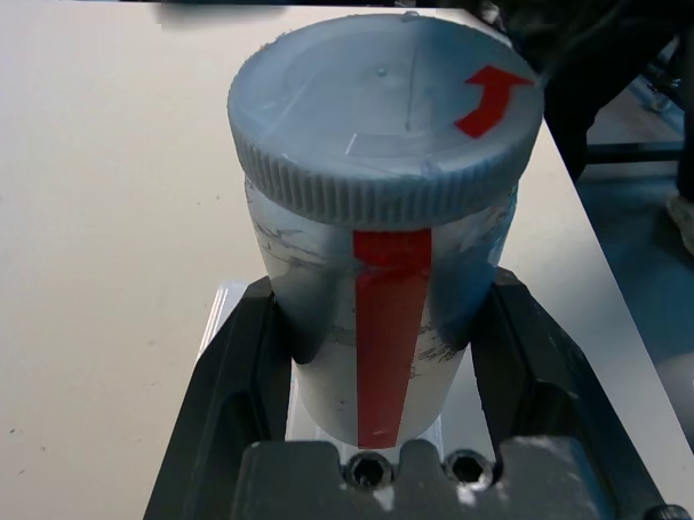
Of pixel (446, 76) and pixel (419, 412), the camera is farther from pixel (419, 412).
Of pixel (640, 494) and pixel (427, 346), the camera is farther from pixel (427, 346).
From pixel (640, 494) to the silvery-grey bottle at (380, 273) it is 5 centimetres.
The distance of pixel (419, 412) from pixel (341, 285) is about 6 centimetres.
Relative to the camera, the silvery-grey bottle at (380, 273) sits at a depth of 8 centimetres.
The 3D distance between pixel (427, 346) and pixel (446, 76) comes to 6 centimetres.
